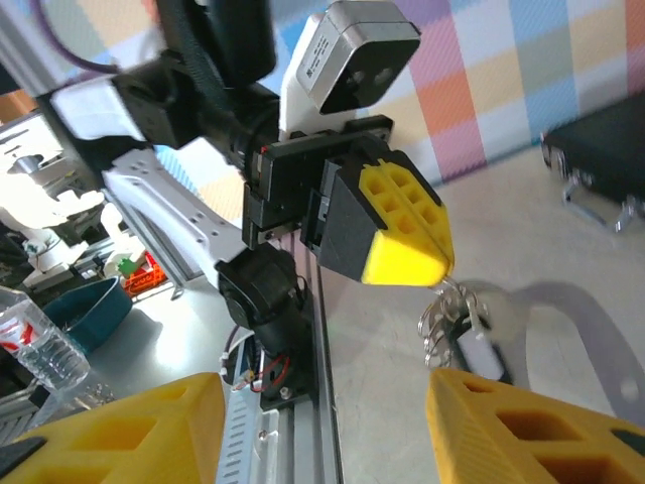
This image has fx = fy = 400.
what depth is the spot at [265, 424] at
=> About 17.1 in.
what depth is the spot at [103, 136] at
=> About 16.4 in.
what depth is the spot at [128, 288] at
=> About 34.7 in.
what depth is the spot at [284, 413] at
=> About 17.1 in.
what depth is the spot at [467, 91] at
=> About 27.0 in.
